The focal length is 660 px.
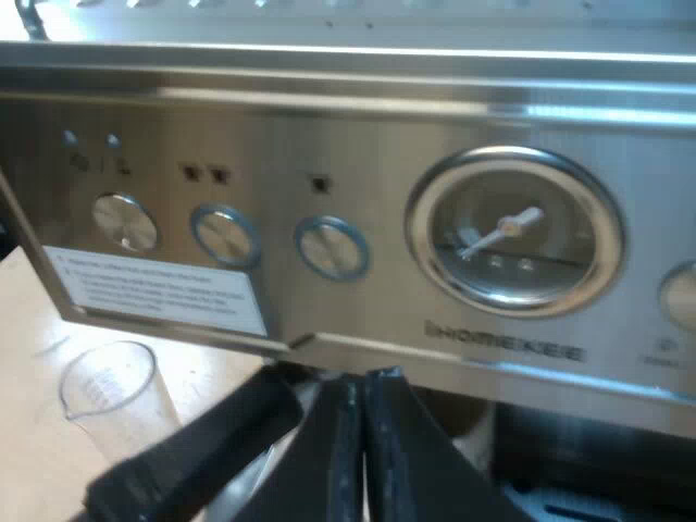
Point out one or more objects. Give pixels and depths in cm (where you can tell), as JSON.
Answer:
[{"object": "clear measuring glass", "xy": [109, 386]}, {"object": "white label", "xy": [158, 288], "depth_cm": 20.5}, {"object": "round gauge", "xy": [511, 234], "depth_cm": 15.5}, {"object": "wooden table", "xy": [33, 326], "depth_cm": 56.9}, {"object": "dark handle", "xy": [196, 451], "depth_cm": 21.9}]

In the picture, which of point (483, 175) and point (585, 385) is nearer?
point (483, 175)

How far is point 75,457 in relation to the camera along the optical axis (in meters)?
0.463

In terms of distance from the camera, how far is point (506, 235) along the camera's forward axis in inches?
6.12

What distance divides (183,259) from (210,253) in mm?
10

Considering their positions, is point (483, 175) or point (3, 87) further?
point (3, 87)

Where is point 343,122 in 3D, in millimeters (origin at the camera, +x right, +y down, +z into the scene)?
(-3, -34, 149)

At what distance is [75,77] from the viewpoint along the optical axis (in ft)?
0.534

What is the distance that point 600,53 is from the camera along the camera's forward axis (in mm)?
130

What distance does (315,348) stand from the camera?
201 mm

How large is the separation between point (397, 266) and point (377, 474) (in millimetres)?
80

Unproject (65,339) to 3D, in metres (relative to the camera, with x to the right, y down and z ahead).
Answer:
(-0.241, 0.055, 0.552)

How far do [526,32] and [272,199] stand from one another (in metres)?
0.071

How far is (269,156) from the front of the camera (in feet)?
0.527

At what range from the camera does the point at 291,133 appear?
0.155 meters

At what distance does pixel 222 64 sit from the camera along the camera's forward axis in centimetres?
15.0

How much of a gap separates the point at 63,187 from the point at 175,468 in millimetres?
94
